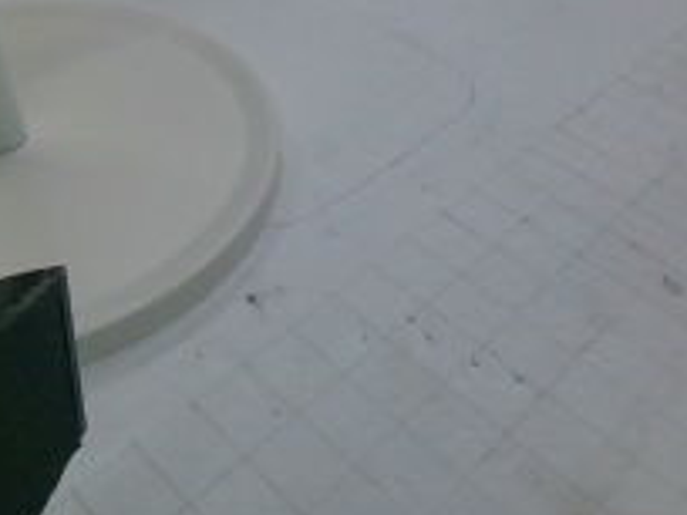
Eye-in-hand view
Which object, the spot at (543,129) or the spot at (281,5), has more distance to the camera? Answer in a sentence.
Depth comparison of the spot at (543,129) and the spot at (281,5): the farther is the spot at (281,5).

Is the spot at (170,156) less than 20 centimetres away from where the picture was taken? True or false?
False.

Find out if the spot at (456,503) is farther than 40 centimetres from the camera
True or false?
False.

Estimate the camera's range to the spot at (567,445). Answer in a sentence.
From where the picture was taken, the spot at (567,445) is about 20.9 centimetres away.

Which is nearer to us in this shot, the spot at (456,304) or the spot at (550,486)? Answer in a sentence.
In this photo, of the spot at (456,304) and the spot at (550,486), the one closer to the camera is the spot at (550,486).

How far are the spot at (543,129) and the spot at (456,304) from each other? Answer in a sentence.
distance from the spot at (543,129) to the spot at (456,304) is roughly 11.1 centimetres

